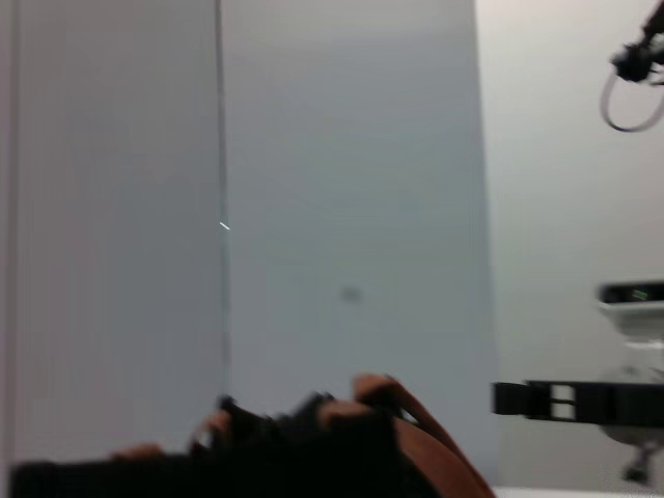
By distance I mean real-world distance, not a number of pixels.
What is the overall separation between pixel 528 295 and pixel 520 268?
0.05 metres

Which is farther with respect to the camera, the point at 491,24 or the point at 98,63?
the point at 491,24

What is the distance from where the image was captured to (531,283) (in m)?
1.11

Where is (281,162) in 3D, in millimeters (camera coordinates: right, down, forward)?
(-65, -135, 953)

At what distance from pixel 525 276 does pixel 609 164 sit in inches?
9.44

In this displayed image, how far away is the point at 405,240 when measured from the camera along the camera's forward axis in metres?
0.90

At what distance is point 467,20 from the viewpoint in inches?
35.98

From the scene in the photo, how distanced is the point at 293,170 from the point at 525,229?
444mm

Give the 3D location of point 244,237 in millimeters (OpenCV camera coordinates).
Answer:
(-122, -23, 953)

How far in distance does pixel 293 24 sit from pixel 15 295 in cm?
58.5

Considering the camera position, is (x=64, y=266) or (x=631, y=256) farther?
(x=631, y=256)

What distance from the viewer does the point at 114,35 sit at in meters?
0.78

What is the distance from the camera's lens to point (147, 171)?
811 millimetres

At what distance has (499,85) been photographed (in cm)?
113.8

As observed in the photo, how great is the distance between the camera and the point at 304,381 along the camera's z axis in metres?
0.92

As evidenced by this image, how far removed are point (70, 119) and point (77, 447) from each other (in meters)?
0.35

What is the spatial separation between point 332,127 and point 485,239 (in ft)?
0.91

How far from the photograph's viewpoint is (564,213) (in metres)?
1.11

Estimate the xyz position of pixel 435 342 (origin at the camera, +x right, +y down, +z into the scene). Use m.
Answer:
(0.153, 0.127, 0.882)

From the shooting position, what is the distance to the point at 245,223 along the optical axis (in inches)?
37.58
